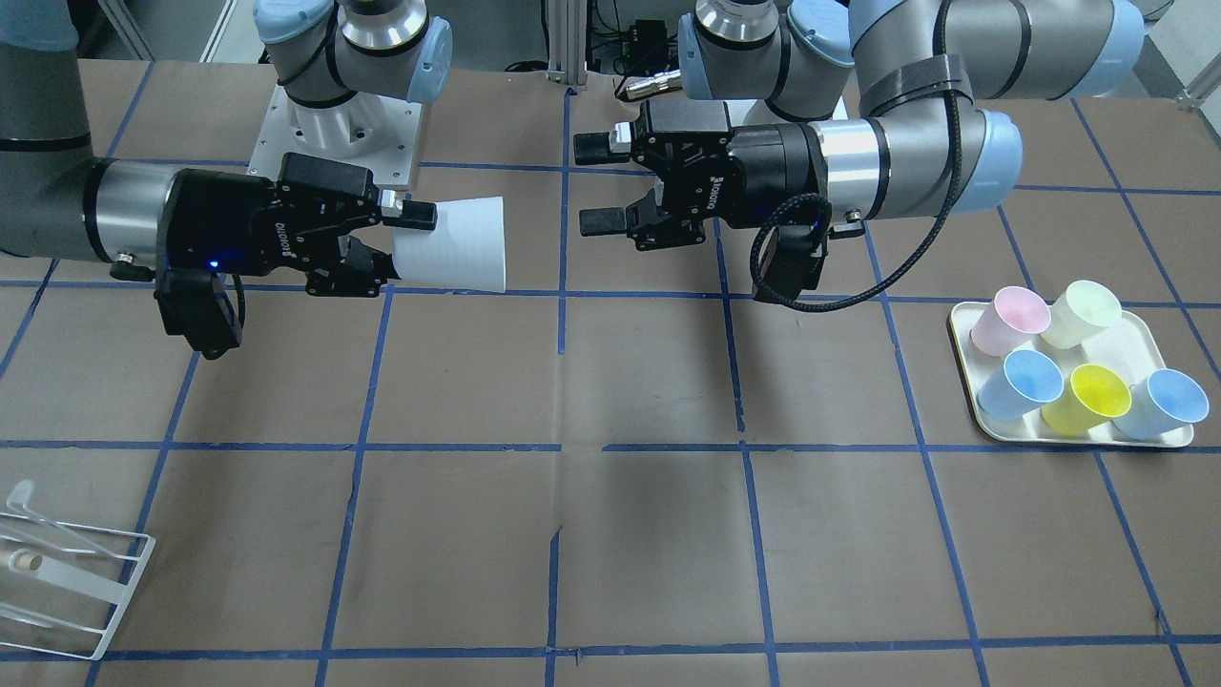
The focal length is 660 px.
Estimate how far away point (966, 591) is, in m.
0.791
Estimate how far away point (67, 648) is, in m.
0.713
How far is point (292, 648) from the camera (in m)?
0.721
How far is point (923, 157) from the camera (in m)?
0.471
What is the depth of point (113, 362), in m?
0.883
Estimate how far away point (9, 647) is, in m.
0.708
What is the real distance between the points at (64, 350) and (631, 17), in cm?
202.4
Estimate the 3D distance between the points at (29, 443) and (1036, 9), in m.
1.157
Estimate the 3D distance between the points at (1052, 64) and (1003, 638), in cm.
61.8
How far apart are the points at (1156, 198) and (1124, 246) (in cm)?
13.9
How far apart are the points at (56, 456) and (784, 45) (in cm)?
108.2
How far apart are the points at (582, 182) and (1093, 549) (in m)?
0.868
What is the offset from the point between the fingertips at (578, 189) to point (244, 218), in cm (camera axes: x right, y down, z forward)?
-23.5, 2.7, -2.9
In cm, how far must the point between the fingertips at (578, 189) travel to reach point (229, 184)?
25.1
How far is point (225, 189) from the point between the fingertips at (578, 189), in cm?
25.1
